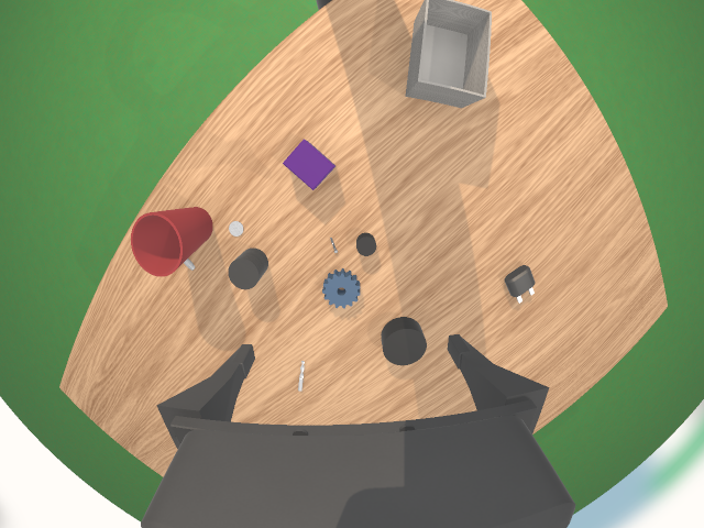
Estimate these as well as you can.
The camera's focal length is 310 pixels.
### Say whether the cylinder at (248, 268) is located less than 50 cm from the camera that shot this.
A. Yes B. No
A

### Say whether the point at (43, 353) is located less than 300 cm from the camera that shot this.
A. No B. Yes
B

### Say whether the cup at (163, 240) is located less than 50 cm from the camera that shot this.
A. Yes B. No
A

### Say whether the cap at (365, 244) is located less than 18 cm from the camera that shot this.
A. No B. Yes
A

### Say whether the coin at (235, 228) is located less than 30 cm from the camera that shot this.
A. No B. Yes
A

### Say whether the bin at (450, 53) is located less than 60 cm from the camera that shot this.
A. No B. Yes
B

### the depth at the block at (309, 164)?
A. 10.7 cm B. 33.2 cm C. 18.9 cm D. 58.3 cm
B

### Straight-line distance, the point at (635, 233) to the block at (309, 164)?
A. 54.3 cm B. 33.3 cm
A

